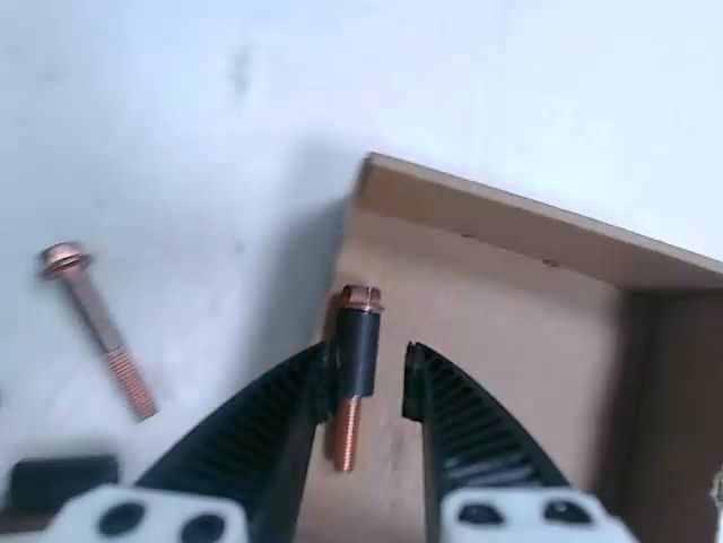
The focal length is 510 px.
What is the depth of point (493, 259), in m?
0.21
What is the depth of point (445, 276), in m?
0.21
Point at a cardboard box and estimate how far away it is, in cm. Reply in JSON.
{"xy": [585, 321], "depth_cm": 21.9}
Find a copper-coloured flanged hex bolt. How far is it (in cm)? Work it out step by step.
Location: (63, 259)
Opposite edges: (53, 245), (140, 377)
Apparent span = √((140 - 53)² + (377 - 245)²) = 158 px
Physical span ≈ 5.8 cm
Distance from the camera = focal length · physical span / apparent span = 510 · 5.8 / 158 = 18.7 cm
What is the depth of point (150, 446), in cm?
19.0
